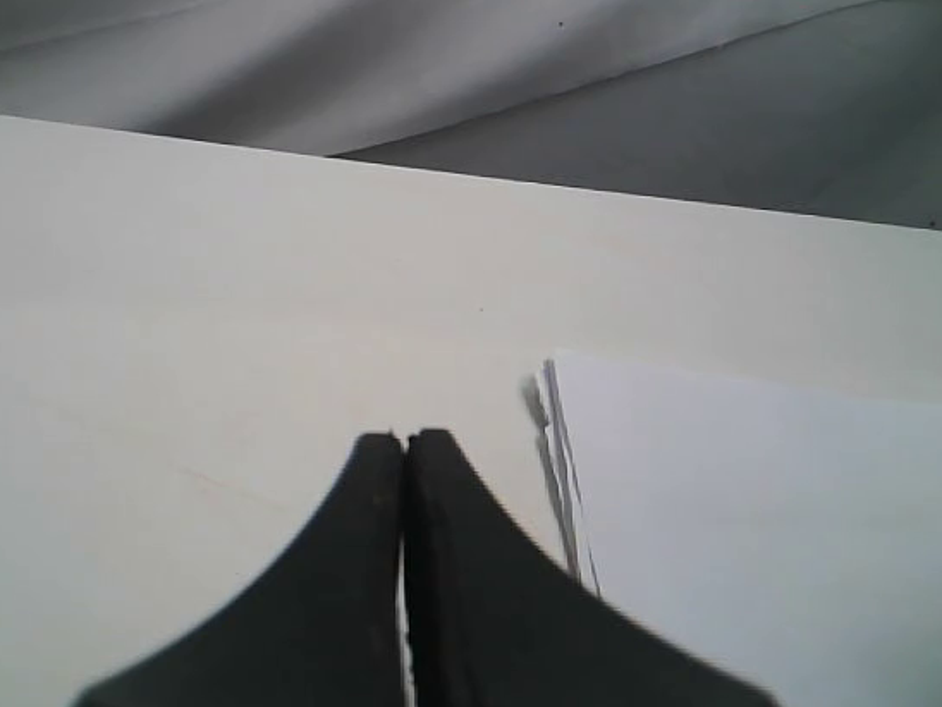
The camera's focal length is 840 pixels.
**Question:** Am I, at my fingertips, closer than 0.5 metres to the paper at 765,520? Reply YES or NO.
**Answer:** YES

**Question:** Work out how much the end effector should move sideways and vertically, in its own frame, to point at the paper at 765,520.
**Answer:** right: 0.164 metres, down: 0.156 metres

